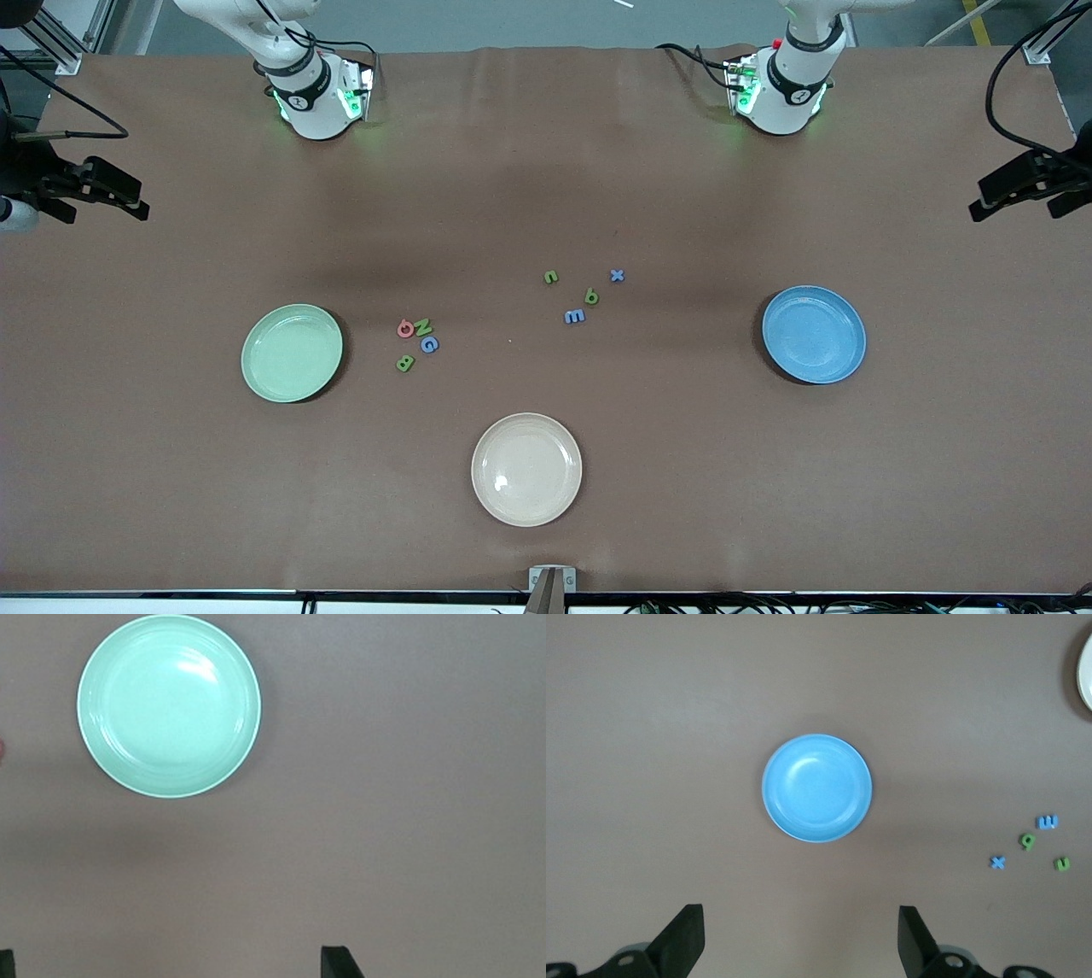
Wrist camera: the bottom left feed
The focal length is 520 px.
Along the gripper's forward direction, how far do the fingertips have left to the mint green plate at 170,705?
roughly 42.9 cm
